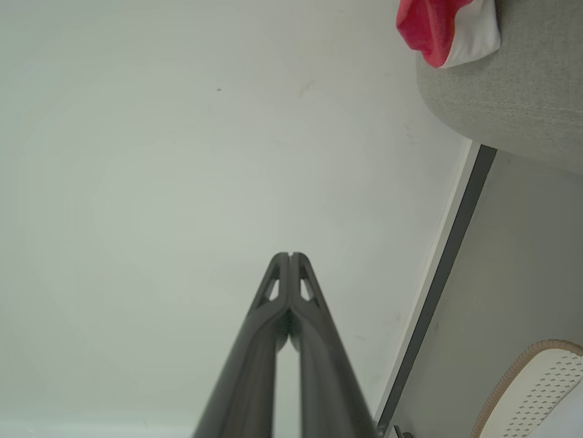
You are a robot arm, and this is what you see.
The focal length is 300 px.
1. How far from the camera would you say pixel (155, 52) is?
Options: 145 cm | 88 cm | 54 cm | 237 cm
54 cm
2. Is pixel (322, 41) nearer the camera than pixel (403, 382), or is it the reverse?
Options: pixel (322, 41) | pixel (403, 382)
pixel (322, 41)
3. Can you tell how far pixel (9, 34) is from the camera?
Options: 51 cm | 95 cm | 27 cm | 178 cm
51 cm
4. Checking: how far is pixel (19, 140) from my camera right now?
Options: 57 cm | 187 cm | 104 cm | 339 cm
57 cm
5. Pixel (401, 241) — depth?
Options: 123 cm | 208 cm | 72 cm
72 cm
